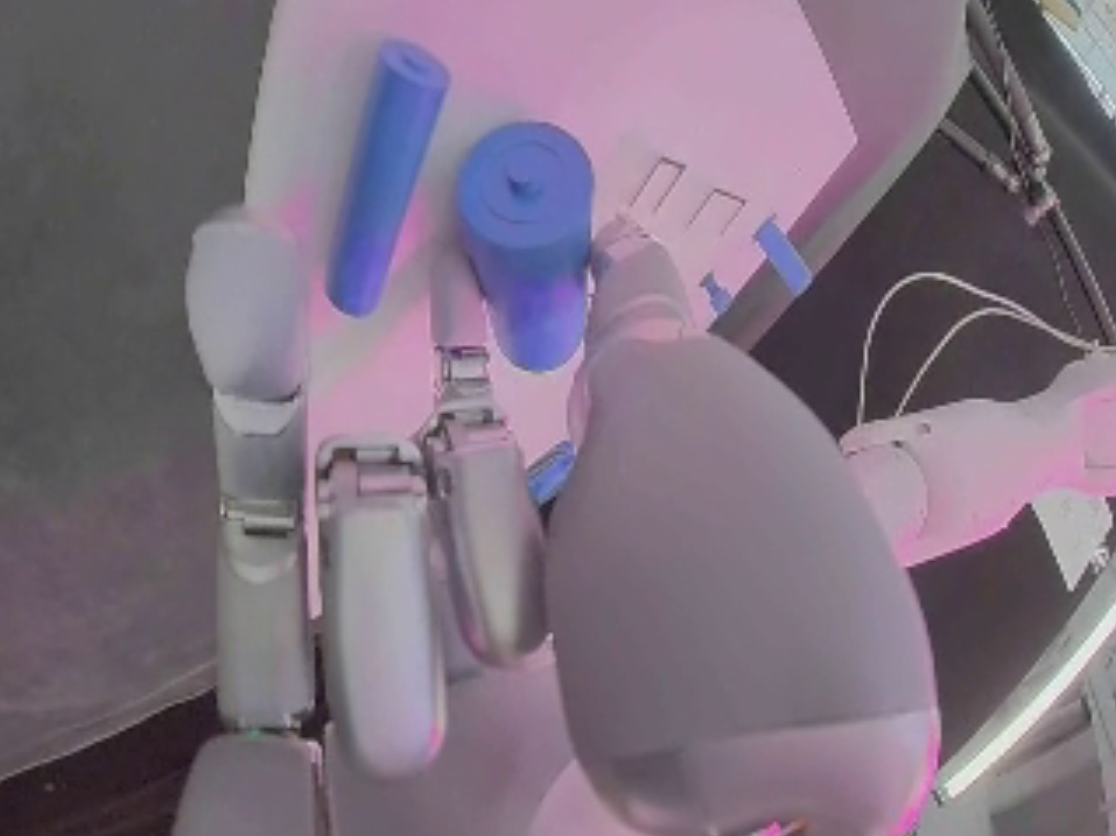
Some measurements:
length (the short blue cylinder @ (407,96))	4.8cm
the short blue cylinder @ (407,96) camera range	7.3cm
